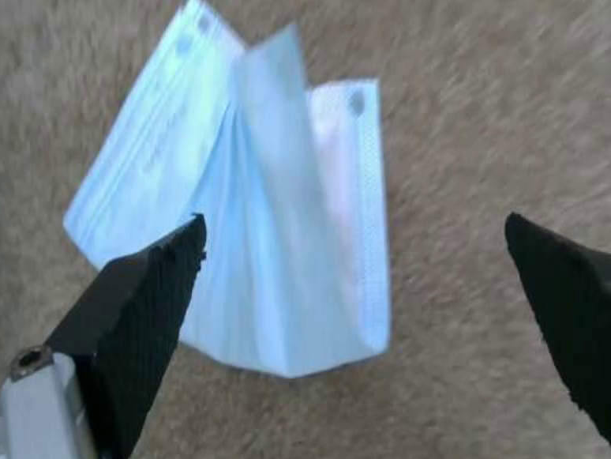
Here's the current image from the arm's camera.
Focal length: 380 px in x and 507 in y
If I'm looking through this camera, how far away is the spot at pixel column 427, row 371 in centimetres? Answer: 12.9
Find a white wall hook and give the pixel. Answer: No white wall hook in this image
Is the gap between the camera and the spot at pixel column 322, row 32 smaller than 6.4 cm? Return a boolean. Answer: False
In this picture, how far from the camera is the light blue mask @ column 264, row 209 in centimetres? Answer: 14.0
